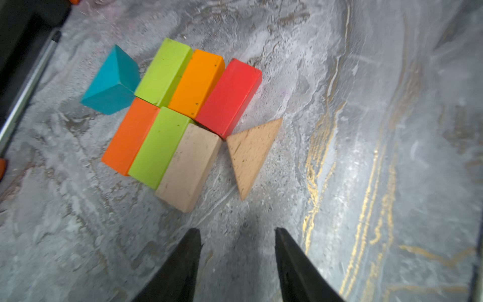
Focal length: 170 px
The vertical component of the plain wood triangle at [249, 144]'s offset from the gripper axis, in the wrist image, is 1.2 inches up.
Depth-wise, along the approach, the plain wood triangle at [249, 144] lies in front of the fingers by 1.9 inches.
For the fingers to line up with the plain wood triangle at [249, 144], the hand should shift 0.3 inches to the right.
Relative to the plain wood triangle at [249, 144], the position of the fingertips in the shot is lower.
